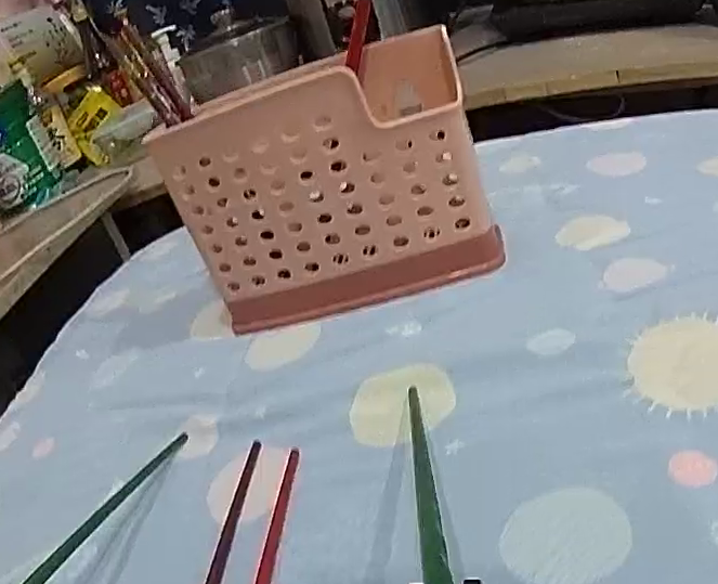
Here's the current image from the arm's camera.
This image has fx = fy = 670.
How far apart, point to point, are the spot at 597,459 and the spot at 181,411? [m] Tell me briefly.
That's roughly 0.250 metres.
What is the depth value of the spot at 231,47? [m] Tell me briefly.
Maybe 0.950 metres.
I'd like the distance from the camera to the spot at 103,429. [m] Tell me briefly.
The depth is 0.414 metres.
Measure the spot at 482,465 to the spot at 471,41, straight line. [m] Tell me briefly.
My estimate is 0.797 metres.
